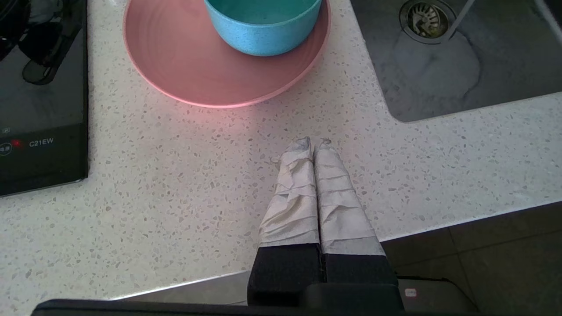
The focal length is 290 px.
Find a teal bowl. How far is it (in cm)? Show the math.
Pixel: (264, 30)
Edges: (214, 28), (313, 28)
Size in pixels = 313 - 214 = 99 px
Actual size ~ 9.5 cm
Depth = focal length * actual size / size in pixels = 290 * 9.5 / 99 = 27.8 cm
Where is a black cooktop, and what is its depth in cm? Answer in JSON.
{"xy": [39, 88], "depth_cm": 28.7}
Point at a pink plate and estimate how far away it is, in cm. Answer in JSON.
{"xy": [184, 56], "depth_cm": 29.2}
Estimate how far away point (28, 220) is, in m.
0.253
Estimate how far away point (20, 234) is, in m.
0.250
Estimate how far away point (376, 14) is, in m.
0.327
